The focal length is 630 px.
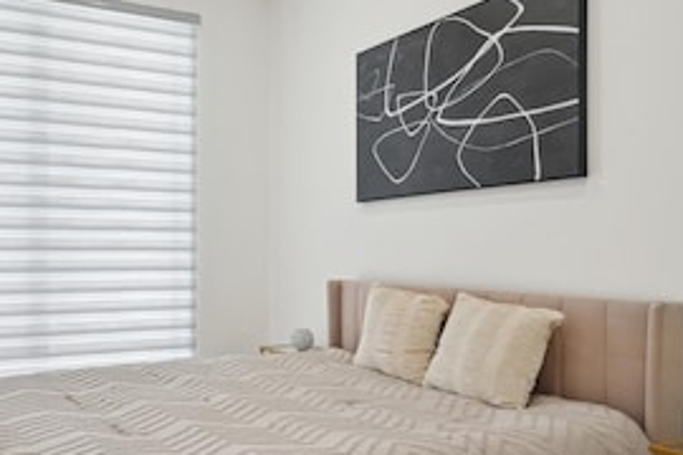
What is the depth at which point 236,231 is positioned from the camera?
3.99 m

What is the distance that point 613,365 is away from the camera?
7.76 ft

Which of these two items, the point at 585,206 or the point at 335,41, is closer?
the point at 585,206

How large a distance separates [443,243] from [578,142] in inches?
28.0

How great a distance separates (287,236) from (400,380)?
5.07 feet

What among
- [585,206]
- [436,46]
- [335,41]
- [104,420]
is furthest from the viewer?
[335,41]

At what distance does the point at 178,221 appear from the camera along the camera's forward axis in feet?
12.3

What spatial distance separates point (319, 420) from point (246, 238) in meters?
2.26

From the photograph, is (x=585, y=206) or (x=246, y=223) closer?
(x=585, y=206)

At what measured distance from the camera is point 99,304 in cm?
338

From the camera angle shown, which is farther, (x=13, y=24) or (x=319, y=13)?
(x=319, y=13)

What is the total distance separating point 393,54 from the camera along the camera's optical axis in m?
3.28

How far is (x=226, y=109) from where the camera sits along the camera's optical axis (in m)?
3.98

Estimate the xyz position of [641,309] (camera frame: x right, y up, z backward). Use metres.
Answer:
(0.88, -0.27, -2.32)

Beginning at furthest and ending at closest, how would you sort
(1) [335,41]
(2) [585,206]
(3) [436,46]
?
(1) [335,41] > (3) [436,46] > (2) [585,206]

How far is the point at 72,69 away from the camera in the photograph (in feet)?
10.9

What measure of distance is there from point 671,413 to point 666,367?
15 cm

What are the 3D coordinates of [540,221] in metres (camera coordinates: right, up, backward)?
(0.69, 0.01, -2.73)

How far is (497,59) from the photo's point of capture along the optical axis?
9.28ft

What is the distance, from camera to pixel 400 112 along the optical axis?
3.22 metres

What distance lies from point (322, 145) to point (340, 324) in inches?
41.3

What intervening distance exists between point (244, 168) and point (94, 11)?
131cm

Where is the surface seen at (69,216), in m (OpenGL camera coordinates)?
(-1.54, 0.07, -3.27)
